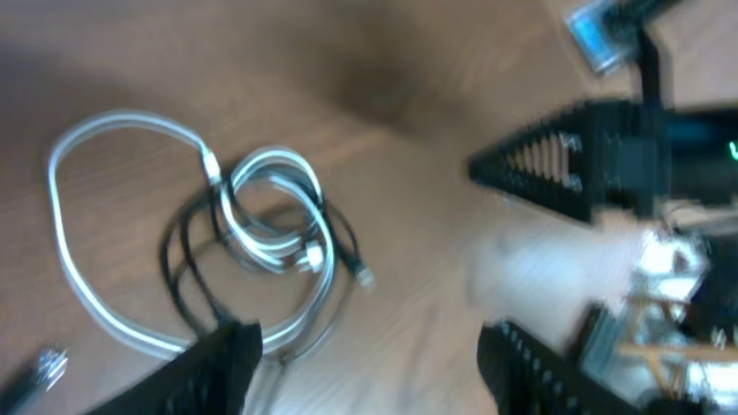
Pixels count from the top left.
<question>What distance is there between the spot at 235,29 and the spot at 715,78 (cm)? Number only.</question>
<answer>76.8</answer>
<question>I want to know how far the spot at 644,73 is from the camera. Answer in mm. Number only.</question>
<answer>210</answer>
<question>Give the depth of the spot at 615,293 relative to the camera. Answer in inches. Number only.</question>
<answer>25.2</answer>
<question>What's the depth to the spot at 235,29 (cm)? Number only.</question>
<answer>34.8</answer>
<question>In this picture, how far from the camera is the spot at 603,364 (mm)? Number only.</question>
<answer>525</answer>
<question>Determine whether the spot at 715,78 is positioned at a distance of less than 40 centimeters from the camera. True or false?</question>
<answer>false</answer>
